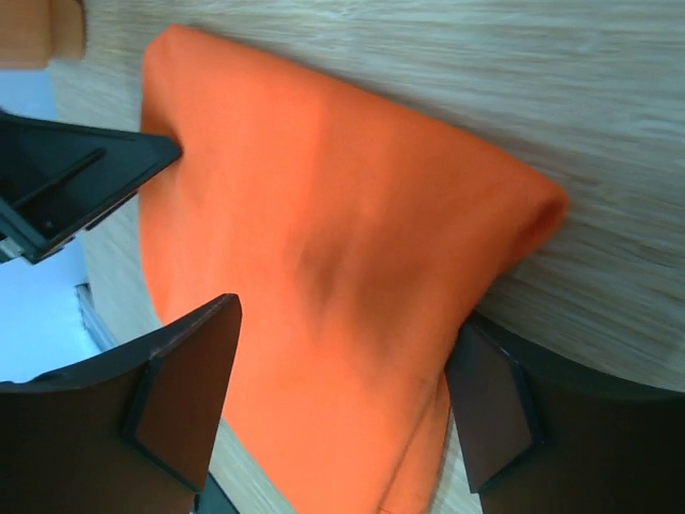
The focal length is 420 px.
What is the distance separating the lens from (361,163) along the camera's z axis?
0.143m

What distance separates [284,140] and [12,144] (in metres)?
0.132

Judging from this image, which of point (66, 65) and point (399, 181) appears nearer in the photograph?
point (399, 181)

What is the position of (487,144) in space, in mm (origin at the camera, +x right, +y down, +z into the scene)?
(40, -32, 117)

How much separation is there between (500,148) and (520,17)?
34 mm

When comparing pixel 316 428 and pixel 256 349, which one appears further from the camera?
pixel 256 349

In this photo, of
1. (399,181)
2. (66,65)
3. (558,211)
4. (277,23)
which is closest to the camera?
(558,211)

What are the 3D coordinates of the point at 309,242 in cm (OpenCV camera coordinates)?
(-1.4, -0.6, 17.1)

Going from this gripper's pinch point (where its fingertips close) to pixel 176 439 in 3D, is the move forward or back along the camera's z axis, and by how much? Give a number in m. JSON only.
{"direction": "back", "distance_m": 0.057}

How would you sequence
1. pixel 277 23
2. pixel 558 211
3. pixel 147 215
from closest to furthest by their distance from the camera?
pixel 558 211, pixel 277 23, pixel 147 215

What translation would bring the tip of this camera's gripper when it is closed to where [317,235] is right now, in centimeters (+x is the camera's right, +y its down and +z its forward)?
(-0.8, -2.6, 1.7)

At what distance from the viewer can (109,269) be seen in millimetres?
489

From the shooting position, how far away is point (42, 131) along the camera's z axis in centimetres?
19.6

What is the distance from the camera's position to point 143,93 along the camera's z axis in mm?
243

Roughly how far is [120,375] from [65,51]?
38.7 cm

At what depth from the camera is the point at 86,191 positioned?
20.6cm

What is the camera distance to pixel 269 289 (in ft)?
0.648

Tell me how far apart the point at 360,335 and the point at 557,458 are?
0.095 meters

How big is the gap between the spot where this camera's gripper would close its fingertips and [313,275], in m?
0.027

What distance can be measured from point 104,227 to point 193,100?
316 mm

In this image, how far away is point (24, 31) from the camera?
317 mm

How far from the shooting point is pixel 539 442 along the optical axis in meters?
0.071

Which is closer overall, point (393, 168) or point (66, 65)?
point (393, 168)

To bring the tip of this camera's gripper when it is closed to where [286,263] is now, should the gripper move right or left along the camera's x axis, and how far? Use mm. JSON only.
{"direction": "left", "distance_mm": 23}

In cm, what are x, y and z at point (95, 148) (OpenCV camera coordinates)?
(-12.3, -5.4, 20.6)

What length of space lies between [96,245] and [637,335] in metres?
0.546

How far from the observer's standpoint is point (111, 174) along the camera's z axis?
210 millimetres
